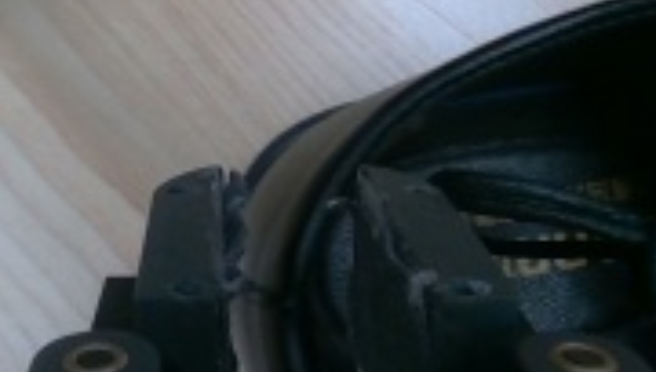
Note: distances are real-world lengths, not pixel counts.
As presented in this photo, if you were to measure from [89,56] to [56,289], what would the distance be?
0.216ft

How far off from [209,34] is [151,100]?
2.4 centimetres

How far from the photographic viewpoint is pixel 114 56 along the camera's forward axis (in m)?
0.213

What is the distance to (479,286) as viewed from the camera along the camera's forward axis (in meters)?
0.080

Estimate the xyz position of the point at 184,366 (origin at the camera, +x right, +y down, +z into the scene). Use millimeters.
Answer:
(-14, 18, 77)

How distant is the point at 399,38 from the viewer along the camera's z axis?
0.210 m

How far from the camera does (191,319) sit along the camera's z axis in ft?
0.251

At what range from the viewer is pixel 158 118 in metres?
0.213

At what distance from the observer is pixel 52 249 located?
21.5 centimetres

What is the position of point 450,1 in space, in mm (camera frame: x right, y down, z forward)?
(30, -47, 210)

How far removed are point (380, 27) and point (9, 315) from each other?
5.12 inches

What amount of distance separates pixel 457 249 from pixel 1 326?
17.1cm

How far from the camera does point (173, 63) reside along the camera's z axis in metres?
0.212

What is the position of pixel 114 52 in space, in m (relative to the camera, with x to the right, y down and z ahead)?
(-0.059, -0.037, 0.213)

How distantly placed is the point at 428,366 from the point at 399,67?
5.57 inches

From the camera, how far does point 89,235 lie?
21.4cm

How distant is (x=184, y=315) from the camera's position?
0.076 m

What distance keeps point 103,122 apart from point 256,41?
4.7 centimetres
